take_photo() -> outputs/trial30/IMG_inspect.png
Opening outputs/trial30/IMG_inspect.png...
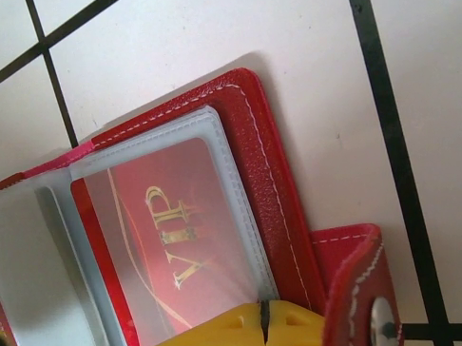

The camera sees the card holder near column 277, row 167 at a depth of 8.7 cm.
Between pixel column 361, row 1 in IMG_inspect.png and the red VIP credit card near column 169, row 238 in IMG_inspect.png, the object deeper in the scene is the red VIP credit card near column 169, row 238 in IMG_inspect.png.
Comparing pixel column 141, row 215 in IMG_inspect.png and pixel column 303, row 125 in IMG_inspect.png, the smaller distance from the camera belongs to pixel column 303, row 125 in IMG_inspect.png.
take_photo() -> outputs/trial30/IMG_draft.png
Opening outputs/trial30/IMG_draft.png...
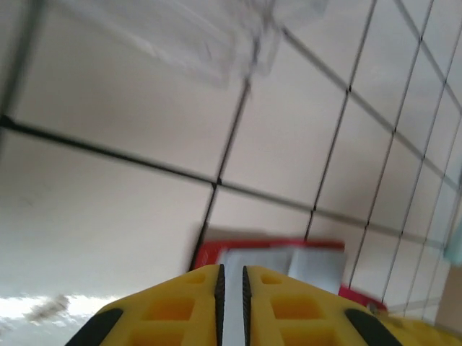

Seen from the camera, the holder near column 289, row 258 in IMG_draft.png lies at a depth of 20.1 cm.
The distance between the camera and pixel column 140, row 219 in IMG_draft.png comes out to 13.7 cm.
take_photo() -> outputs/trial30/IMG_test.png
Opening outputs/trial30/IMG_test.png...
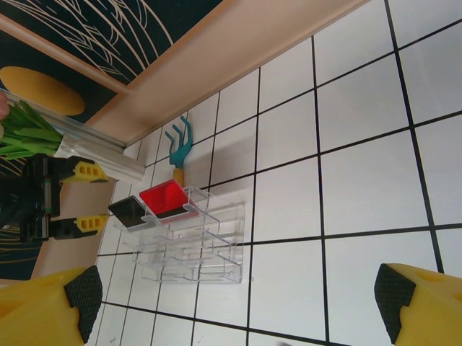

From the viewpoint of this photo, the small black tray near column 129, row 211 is 42.6 cm away.
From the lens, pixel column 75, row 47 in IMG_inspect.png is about 12.1 cm away.
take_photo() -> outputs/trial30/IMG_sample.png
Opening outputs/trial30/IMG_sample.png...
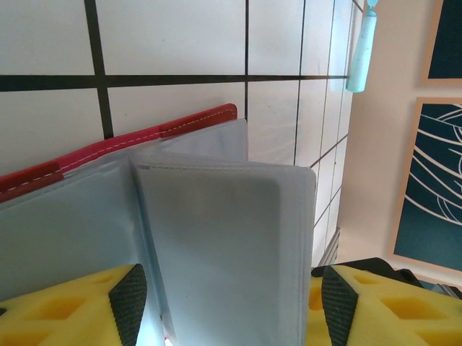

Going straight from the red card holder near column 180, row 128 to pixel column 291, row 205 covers 6.8 cm.
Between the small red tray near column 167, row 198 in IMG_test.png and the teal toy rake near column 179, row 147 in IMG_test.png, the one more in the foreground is the small red tray.
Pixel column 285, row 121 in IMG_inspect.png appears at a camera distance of 8.6 cm.
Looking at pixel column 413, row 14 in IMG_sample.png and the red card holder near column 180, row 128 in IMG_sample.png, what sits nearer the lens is the red card holder near column 180, row 128 in IMG_sample.png.
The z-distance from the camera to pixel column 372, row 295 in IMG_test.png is 25.2 cm.
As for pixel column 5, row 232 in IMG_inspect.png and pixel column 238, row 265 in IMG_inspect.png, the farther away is pixel column 5, row 232 in IMG_inspect.png.
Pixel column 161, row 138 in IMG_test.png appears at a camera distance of 66.9 cm.
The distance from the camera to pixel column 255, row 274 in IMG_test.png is 35.0 cm.
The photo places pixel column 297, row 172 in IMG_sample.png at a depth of 7.9 cm.
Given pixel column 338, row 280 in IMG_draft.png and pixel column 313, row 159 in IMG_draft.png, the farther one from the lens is pixel column 338, row 280 in IMG_draft.png.
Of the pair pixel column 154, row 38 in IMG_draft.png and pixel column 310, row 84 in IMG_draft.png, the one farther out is pixel column 310, row 84 in IMG_draft.png.
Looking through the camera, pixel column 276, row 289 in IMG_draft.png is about 7.2 cm away.
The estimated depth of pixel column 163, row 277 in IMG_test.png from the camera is 48.0 cm.
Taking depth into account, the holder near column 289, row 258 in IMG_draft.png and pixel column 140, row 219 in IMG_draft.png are 11.3 cm apart.
